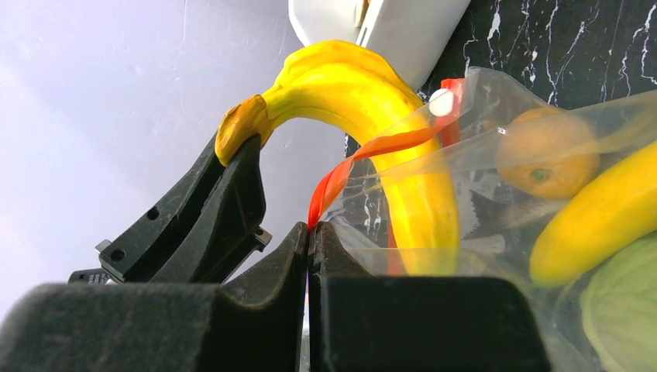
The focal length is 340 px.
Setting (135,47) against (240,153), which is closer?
(240,153)

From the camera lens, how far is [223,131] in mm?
197

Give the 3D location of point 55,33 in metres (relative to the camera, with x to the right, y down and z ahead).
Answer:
(-0.460, -0.262, 0.560)

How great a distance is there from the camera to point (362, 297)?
3.6 centimetres

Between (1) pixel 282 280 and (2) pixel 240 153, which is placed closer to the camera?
(1) pixel 282 280

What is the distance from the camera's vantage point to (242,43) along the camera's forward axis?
2.207 ft

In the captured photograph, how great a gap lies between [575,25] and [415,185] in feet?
0.849

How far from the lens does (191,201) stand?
0.711ft

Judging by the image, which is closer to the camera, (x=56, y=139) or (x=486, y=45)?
(x=486, y=45)

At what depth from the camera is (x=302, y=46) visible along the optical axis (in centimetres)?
71.6

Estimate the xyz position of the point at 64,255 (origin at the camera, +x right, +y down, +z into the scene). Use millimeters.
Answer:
(-510, 127, 641)

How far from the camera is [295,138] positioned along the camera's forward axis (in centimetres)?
76.2

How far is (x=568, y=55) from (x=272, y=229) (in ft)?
2.107

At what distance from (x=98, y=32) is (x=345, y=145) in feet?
1.673

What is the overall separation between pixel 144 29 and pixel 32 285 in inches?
20.74

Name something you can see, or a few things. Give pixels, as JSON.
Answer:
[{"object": "orange pc", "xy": [545, 155]}, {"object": "zip-top bag", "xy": [465, 97]}, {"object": "zipper", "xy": [365, 151]}]

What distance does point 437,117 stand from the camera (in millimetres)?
178

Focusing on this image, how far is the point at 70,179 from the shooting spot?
0.615 metres
